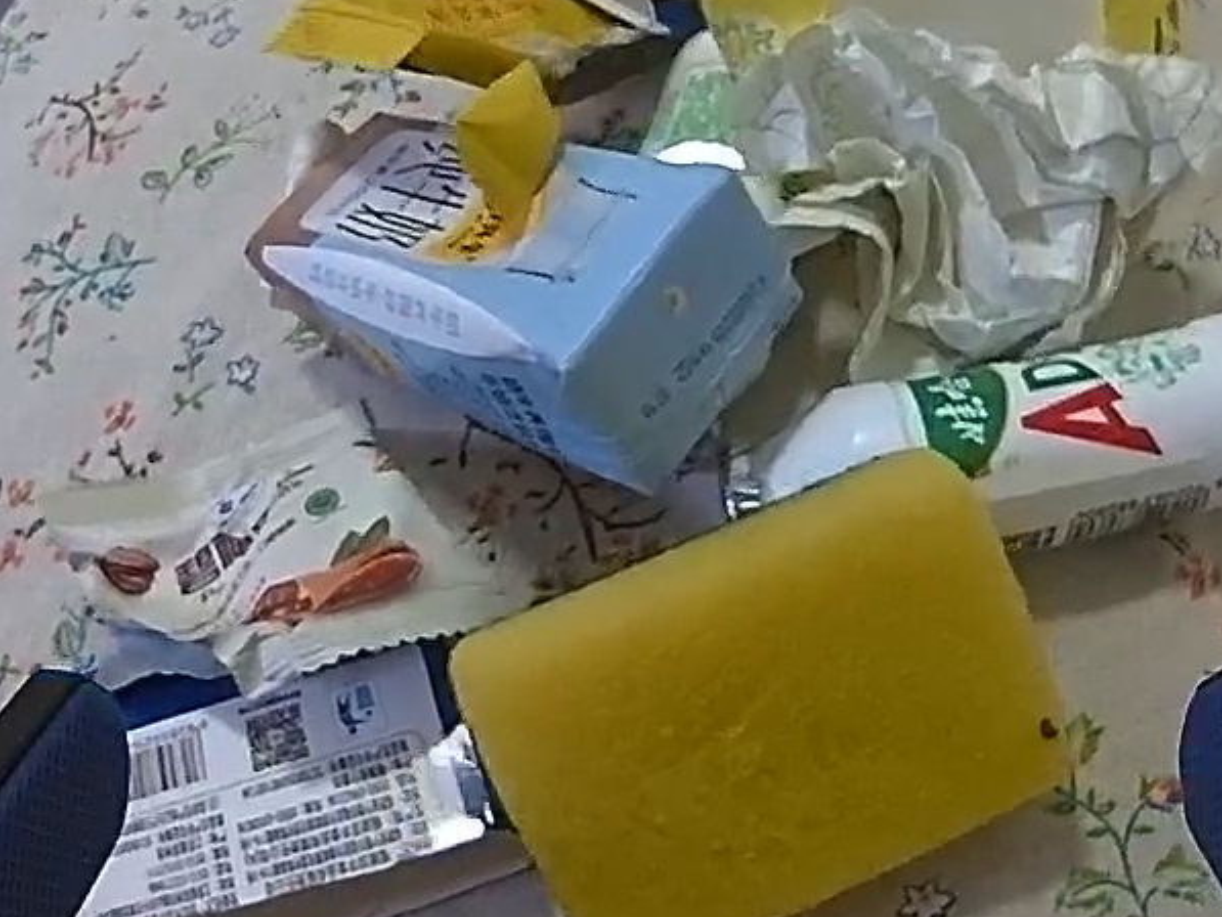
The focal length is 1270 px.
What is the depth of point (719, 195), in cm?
21.1
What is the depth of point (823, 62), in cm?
24.3
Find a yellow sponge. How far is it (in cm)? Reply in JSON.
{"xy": [758, 721], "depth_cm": 18.2}
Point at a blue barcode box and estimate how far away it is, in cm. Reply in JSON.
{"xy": [287, 805], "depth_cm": 20.0}
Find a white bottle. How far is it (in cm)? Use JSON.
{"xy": [1085, 422], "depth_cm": 21.5}
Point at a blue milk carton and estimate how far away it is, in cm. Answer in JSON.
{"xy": [570, 312], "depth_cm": 20.5}
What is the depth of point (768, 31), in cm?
25.5
